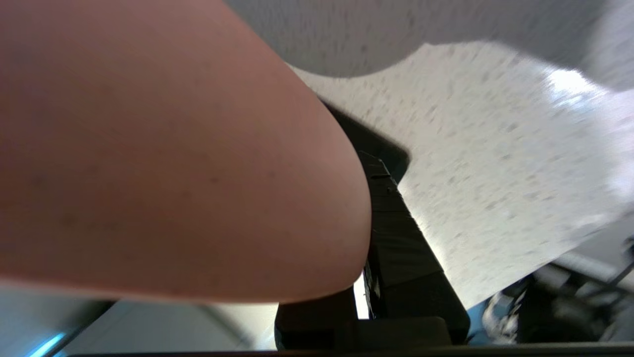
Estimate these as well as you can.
What is the distance between the camera and the spot at column 325, row 93? I need it in mm.
208 mm
